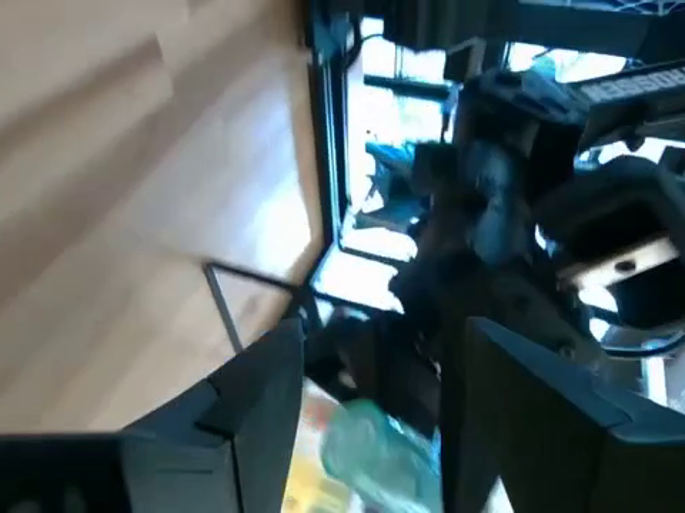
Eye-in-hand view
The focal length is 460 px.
Input: Is 2.6 in more than the distance from the fingertips to the green bottle seen at (374, 439)? (yes/no)
Output: No.
